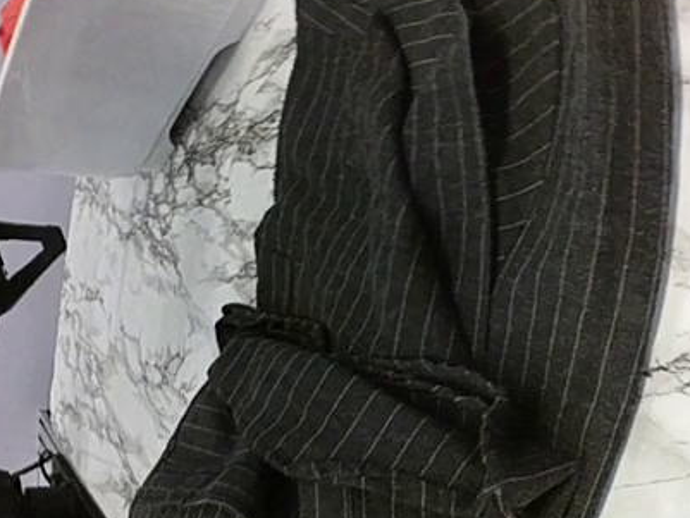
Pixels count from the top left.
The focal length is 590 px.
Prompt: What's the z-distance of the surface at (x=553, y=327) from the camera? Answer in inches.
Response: 8.4 inches

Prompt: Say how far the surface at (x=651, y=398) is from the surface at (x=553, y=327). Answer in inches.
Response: 1.8 inches

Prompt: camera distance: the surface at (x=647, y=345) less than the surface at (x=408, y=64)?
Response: yes

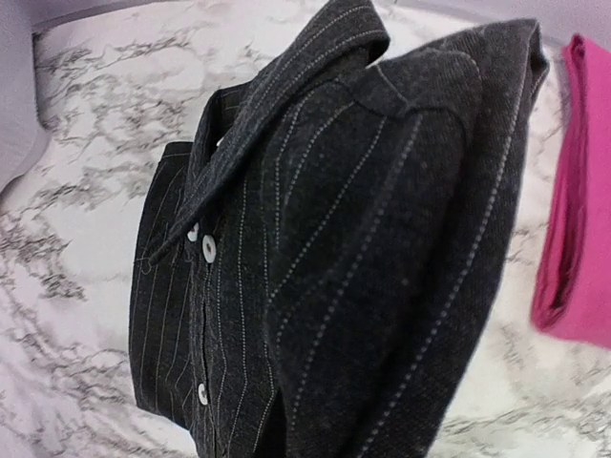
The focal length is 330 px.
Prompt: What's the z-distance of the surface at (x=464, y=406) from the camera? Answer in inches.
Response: 7.5 inches

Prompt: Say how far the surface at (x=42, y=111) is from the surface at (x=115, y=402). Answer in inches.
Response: 13.0 inches

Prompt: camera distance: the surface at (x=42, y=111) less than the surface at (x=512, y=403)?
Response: no

